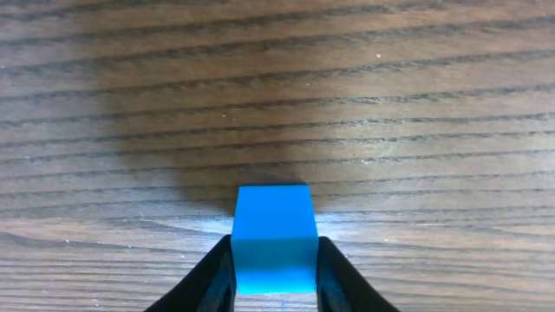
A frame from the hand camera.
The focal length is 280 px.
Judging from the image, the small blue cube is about 1.4 inches long.
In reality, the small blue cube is 1.0 inches wide.
